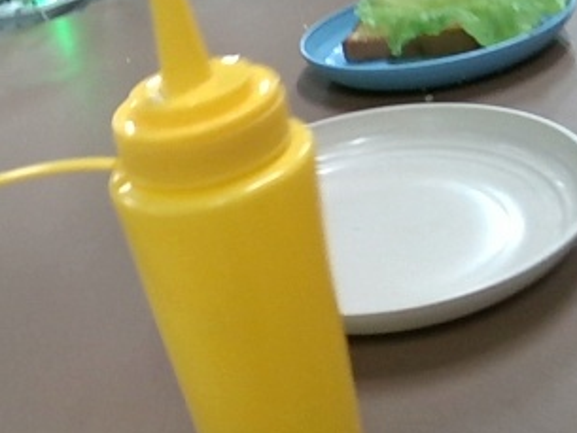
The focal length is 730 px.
Quick one: the spot at pixel <366, 203> or the bottle @ <244, 341>, which is farther out from the camera?
(A) the spot at pixel <366, 203>
(B) the bottle @ <244, 341>

A

What's the z-distance of the spot at pixel <489, 233> from the camera?
(A) 75 mm
(B) 761 mm
(C) 352 mm
(D) 162 mm

C

Quick sanity check: the spot at pixel <441, 261> more than 200 mm out from the camera?
(A) No
(B) Yes

B

So which is further, the spot at pixel <99, 178> or the spot at pixel <475, 222>?
(A) the spot at pixel <475, 222>
(B) the spot at pixel <99, 178>

B

How far back from the lens is the spot at pixel <333, 220>?
(A) 83 mm
(B) 139 mm
(C) 389 mm
(D) 232 mm

C

